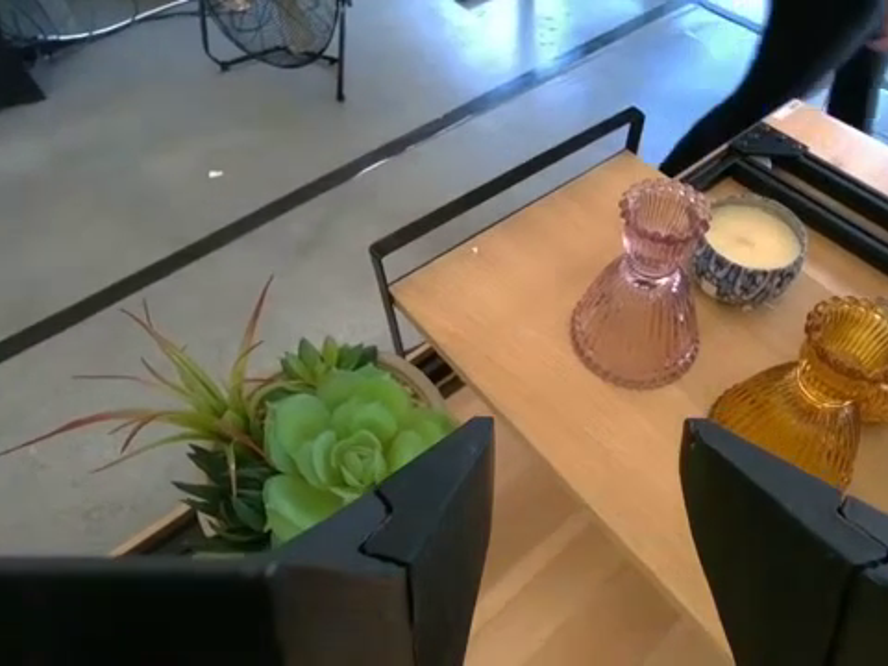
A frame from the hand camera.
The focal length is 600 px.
Find the left/right offset of the round candle holder at pixel (740, 285) relative to the tips of the gripper. Use cm. Answer: 10.2 centimeters to the right
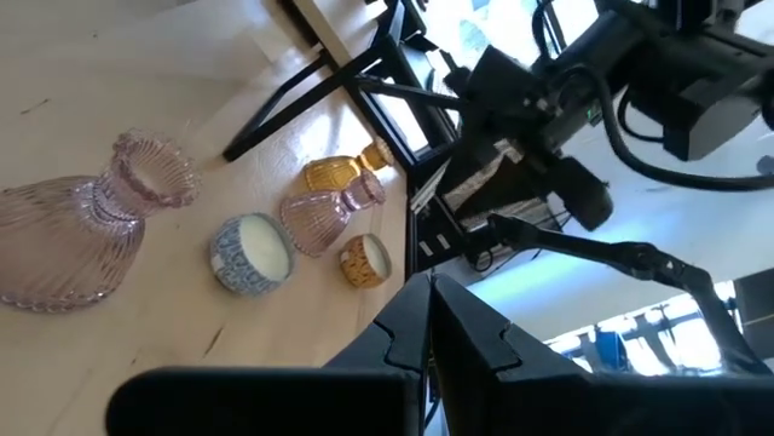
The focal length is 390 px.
Find the left/right offset of the round cream-filled candle holder at pixel (250, 247) relative to the tips of the gripper. Use cm. Answer: 11.0 centimeters to the left
